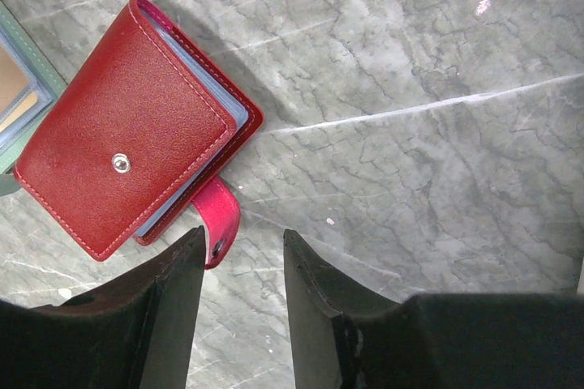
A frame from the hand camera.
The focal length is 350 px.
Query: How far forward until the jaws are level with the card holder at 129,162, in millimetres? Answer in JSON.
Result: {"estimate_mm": 27}
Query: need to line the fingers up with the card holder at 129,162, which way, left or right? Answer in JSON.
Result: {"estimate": "left"}
